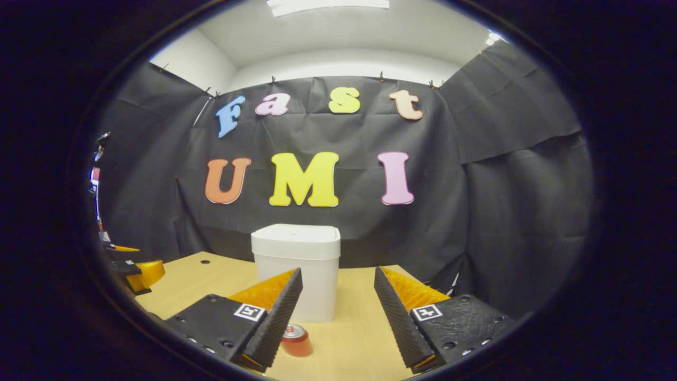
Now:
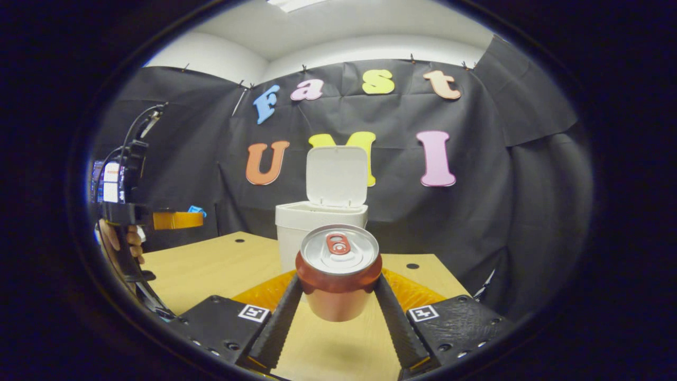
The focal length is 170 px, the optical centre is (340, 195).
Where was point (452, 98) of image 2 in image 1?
[414, 119]
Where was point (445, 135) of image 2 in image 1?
[405, 156]
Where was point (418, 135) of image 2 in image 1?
[379, 156]
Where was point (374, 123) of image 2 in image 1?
[337, 143]
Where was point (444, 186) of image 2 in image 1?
[403, 204]
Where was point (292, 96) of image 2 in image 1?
[257, 110]
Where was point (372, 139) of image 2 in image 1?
[335, 160]
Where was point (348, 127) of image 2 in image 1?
[312, 147]
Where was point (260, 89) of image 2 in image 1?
[225, 99]
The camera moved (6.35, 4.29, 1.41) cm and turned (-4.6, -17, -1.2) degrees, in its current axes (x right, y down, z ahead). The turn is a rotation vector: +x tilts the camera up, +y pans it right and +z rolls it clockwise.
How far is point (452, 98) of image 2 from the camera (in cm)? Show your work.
Same point in image 1: (414, 119)
Lens distortion: too large to triangulate
Estimated depth ≈ 61.0 cm
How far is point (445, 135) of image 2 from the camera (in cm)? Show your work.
Same point in image 1: (405, 156)
Lens distortion: too large to triangulate
Estimated depth ≈ 64.2 cm
